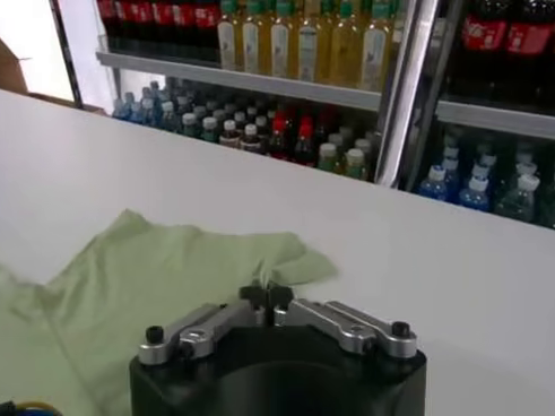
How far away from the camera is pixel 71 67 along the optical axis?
3.543 feet

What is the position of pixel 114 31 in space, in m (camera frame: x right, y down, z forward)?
(-0.484, -0.525, 1.066)

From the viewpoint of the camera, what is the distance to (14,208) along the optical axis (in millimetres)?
296

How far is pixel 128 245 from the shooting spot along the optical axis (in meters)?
0.262

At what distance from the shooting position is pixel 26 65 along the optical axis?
2.294 meters

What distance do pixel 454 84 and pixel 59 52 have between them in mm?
2247

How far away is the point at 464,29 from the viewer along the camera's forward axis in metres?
0.692

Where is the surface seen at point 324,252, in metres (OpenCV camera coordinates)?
(0.033, 0.031, 0.262)

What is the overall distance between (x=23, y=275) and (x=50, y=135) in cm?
24.4

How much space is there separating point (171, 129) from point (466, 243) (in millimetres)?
1016

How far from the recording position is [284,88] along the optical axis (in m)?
0.880

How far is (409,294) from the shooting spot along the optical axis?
9.13 inches

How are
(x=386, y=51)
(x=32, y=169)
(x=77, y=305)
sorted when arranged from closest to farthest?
(x=77, y=305)
(x=32, y=169)
(x=386, y=51)

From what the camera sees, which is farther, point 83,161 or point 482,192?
point 482,192

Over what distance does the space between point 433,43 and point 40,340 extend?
74.1 centimetres

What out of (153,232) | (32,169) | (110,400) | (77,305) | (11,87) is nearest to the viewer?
(110,400)

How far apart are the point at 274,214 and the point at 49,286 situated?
0.166 metres

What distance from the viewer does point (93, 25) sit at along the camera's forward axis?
6.243ft

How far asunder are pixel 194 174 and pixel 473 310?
0.247 meters

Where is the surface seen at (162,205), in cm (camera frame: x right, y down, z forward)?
(-9.7, -0.2, 30.5)

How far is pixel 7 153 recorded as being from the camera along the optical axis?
0.380m

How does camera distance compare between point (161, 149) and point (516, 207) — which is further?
point (516, 207)

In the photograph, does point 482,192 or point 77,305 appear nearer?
point 77,305
